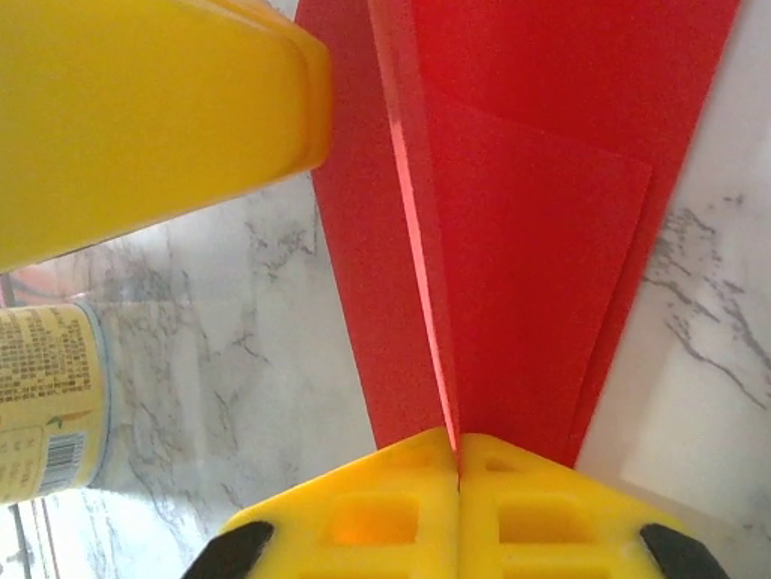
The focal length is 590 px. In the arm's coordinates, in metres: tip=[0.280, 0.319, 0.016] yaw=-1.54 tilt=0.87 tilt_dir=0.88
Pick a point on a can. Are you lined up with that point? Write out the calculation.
Can: at (41, 357)
Spot straight below the gripper: (483, 456)
Gap right in the picture ≈ -0.188 m
Gap up in the picture ≈ 0.004 m
Picture right, in the arm's axes = (cos(yaw), sin(yaw)) = (cos(-1.54), sin(-1.54)) = (0.031, -1.000)
Picture up, in the arm's axes = (-sin(yaw), cos(yaw)) = (1.000, 0.031)
Move = gap right × picture right + gap up × picture up = -0.188 × (0.031, -1.000) + 0.004 × (1.000, 0.031) = (-0.002, 0.188) m
New position = tip + move = (0.280, 0.319) + (-0.002, 0.188) = (0.278, 0.507) m
Distance to move = √((-0.002)² + 0.188²) = 0.188 m
Lined up (within 0.02 m)? 0.188 ≥ 0.02, so no
